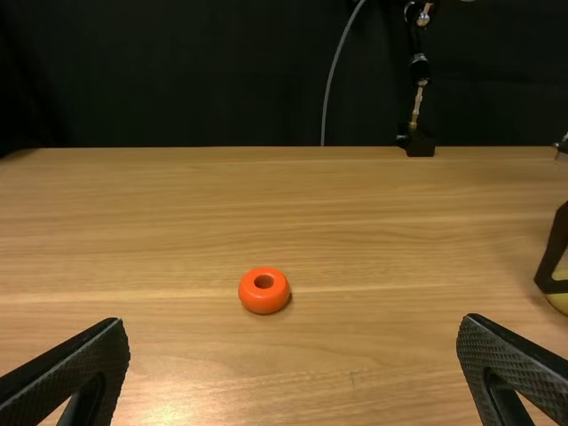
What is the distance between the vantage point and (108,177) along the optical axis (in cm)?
50.0

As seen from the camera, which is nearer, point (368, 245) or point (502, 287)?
point (502, 287)

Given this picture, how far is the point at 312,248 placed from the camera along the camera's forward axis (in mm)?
366

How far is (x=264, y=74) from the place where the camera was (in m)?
0.638

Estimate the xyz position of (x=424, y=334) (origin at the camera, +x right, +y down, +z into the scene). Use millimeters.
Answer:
(109, 98, 274)

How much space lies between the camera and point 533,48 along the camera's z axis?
65.7 cm

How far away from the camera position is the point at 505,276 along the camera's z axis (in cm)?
33.5

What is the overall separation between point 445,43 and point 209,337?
0.673 m

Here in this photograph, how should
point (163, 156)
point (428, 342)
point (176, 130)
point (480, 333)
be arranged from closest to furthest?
point (480, 333), point (428, 342), point (163, 156), point (176, 130)

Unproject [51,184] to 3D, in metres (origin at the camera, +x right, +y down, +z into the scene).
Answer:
(-0.326, -0.038, 0.477)

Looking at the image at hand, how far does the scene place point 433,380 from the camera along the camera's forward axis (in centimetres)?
24.0

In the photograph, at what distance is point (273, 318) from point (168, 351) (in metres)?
0.084

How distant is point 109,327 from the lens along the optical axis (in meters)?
0.075

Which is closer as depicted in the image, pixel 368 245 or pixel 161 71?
pixel 368 245

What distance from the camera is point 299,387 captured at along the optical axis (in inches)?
9.22

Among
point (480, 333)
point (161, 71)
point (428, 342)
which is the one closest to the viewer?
point (480, 333)

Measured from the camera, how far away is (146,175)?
50.6cm

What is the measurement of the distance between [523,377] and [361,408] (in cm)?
18.9

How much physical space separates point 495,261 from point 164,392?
0.329 meters

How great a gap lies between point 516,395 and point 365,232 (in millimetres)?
333

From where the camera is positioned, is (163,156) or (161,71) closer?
(163,156)

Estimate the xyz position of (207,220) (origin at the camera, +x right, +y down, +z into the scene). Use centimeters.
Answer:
(-9.4, 1.1, 40.9)

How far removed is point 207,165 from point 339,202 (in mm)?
221
